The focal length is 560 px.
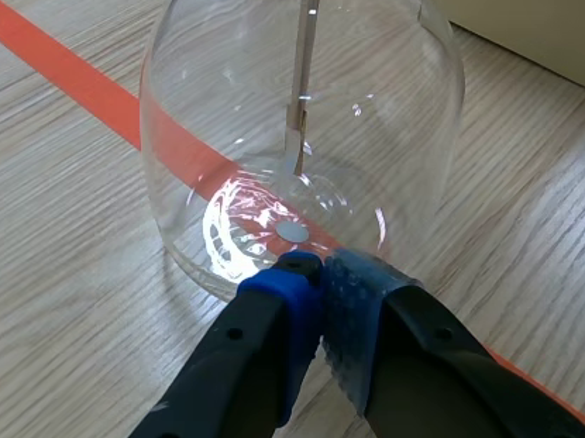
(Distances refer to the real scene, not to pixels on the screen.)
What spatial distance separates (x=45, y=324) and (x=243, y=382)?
122 mm

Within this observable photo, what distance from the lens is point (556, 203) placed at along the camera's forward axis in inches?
8.63

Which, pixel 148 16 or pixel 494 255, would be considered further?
pixel 148 16

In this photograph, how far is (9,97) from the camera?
236 millimetres

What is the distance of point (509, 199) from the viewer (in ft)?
0.72

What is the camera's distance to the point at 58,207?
203mm

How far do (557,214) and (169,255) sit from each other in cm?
14.8

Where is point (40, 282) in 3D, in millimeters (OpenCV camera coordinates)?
(-85, 22, 184)

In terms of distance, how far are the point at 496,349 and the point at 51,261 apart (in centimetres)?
15.3

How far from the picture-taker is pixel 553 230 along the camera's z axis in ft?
0.69

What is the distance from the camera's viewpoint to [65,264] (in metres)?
0.19

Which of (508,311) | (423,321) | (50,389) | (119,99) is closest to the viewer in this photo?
(423,321)

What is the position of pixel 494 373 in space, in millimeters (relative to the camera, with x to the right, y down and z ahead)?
(29, 22, 79)

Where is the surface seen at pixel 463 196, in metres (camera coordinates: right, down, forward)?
(0.066, -0.009, 0.219)

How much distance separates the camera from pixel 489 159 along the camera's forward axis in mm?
231

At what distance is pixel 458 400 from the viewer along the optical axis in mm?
78

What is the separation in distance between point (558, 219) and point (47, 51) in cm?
23.2

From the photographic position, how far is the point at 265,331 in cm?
9.0

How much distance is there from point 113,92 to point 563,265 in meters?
0.19

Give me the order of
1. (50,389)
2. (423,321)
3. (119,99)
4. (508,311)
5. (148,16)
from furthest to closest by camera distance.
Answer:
(148,16) → (119,99) → (508,311) → (50,389) → (423,321)

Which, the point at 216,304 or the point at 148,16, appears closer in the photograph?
the point at 216,304

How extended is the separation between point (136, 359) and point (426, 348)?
11.1 centimetres
